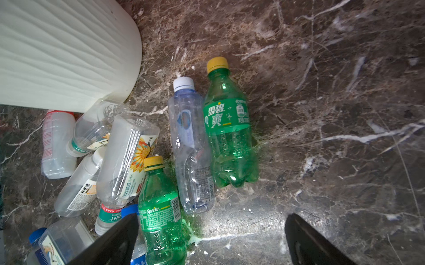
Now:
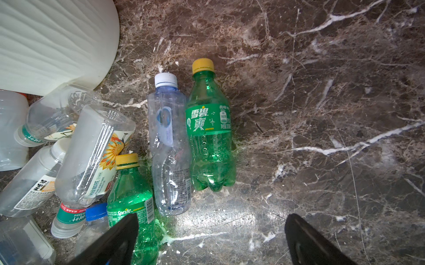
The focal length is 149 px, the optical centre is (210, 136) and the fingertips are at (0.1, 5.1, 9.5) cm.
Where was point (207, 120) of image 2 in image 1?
[224, 115]
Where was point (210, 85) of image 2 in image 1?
[225, 81]
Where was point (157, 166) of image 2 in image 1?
[180, 165]
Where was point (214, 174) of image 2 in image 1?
[234, 170]
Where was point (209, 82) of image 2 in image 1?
[224, 80]
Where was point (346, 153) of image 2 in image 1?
[391, 138]
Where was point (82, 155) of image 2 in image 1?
[116, 160]
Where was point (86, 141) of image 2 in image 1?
[118, 147]
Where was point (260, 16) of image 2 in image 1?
[272, 7]
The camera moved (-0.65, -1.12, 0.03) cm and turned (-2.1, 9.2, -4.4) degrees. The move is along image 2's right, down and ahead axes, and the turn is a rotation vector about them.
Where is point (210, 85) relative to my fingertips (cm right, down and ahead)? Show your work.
Same point in image 1: (225, 81)
Lens distortion: small, but non-square pixels can throw off triangulation
Depth ≈ 19.2 cm
Right of the camera ≈ 0.1 cm
Down from the camera ≈ -6.1 cm
From the fingertips = (right, down, depth) − fingertips = (0.1, -6.1, 19.2) − (0.1, 5.1, 9.5) = (0.0, -11.2, 9.7) cm
Is that point where the fingertips would close? no
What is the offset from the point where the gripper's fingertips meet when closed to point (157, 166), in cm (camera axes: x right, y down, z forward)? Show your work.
Same point in image 1: (180, 165)
Lens distortion: small
Corrected for the turn = (180, 165) rotated by (2.1, -9.2, 4.4) degrees = (152, 157)
Parallax in y = 157 − 166 = -9 px, too small to triangulate
Depth ≈ 19.7 cm
Right of the camera ≈ -6.9 cm
Down from the camera ≈ 3.7 cm
From the fingertips = (right, down, depth) − fingertips = (-6.9, 3.7, 19.7) − (0.1, 5.1, 9.5) = (-7.0, -1.4, 10.2) cm
Is that point where the fingertips would close? no
